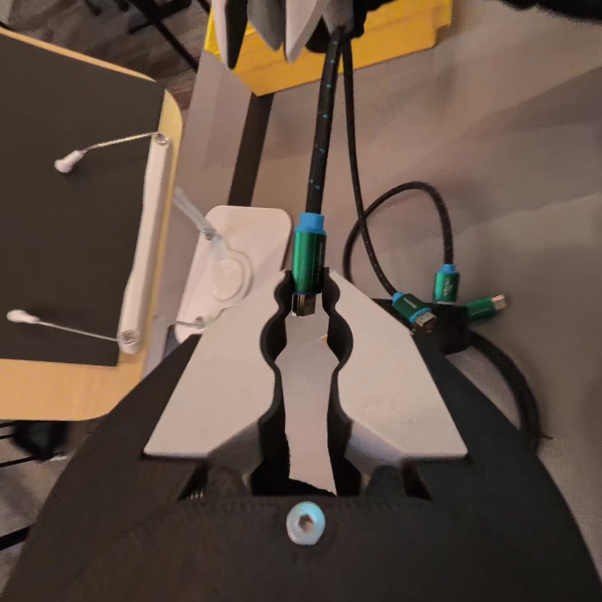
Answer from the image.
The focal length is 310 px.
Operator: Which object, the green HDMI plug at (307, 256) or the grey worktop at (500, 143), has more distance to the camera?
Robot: the grey worktop
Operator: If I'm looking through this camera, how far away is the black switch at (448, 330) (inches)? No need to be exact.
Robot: ~10 inches
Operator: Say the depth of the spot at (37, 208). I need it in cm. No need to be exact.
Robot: ~29 centimeters
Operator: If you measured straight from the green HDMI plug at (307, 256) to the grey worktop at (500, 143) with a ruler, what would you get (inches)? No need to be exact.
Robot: ~13 inches
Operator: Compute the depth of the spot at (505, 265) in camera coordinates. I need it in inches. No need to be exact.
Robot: ~12 inches
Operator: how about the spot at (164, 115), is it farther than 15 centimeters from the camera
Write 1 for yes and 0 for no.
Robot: 1
